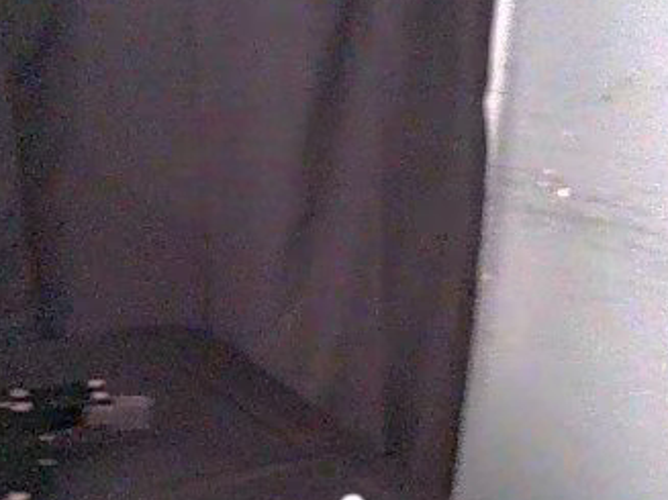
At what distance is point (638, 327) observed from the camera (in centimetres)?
78.0

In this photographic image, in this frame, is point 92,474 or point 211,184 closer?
point 92,474

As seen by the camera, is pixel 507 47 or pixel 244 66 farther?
pixel 507 47

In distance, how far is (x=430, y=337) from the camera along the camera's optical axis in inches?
37.37

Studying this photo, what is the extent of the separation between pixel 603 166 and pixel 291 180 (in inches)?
11.76

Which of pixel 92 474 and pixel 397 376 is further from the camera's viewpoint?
pixel 397 376

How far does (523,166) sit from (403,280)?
17.4cm

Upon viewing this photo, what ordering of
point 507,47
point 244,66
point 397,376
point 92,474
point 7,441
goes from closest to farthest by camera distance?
point 7,441 < point 92,474 < point 244,66 < point 507,47 < point 397,376

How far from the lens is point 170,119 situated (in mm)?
751

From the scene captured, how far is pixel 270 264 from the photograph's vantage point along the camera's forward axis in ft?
2.716

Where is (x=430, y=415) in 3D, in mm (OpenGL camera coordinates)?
(119, -206, -989)

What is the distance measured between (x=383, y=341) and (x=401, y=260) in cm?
9.2

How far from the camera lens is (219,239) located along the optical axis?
809 mm

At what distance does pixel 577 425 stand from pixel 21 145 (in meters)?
0.624

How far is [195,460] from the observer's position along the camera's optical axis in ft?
1.955

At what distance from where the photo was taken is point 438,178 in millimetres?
871

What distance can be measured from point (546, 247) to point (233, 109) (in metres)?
0.352

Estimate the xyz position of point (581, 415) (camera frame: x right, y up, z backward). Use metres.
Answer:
(0.263, -0.177, -0.854)

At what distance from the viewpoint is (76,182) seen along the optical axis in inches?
28.85

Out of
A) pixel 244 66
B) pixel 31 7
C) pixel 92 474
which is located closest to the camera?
pixel 92 474

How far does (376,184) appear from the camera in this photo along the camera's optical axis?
2.724ft

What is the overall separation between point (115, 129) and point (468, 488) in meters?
0.630

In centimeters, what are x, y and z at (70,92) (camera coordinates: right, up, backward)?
(-23.0, 13.6, -70.8)
